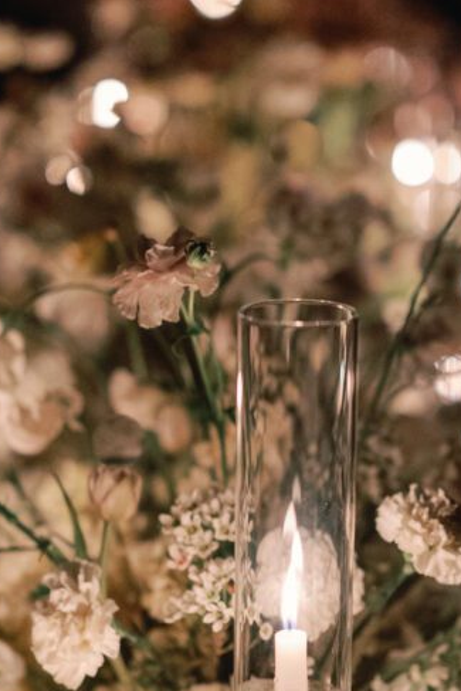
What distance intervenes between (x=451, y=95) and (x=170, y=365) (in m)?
2.69

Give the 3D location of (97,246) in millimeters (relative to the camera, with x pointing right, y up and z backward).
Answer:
(-113, 84, -1513)

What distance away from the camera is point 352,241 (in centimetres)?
153

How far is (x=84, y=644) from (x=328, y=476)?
0.19 m

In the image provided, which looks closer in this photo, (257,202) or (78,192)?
(78,192)

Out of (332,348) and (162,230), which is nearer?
(332,348)

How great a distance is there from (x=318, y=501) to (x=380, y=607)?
0.25 metres

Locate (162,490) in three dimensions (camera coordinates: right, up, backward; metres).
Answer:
(-0.05, -0.11, -1.40)

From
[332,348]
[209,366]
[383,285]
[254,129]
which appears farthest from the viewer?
[254,129]

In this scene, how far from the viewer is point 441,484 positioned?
47.5 inches

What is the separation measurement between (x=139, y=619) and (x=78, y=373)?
43 centimetres

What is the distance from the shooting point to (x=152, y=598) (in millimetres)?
1251

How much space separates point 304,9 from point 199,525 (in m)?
3.20

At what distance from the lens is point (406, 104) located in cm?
361

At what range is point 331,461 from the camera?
1.04m

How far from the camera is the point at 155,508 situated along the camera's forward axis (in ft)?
4.70

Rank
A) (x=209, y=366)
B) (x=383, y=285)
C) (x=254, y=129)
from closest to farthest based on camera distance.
(x=209, y=366) < (x=383, y=285) < (x=254, y=129)

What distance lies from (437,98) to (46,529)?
2.64 metres

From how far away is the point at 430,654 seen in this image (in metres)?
1.28

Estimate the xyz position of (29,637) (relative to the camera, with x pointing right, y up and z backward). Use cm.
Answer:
(-15, -22, -132)

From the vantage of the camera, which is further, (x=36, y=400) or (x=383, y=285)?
(x=383, y=285)

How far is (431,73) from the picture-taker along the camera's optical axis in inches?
157

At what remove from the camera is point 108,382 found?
1.61 m
